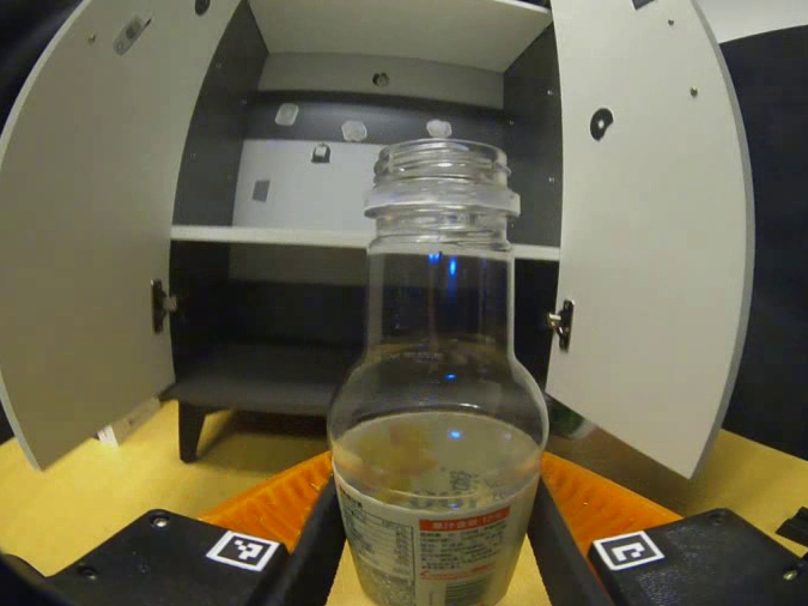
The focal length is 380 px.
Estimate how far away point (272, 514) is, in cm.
9.0
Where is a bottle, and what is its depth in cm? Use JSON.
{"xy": [439, 422], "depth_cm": 8.3}
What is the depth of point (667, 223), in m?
0.264
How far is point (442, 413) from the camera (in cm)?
8.4
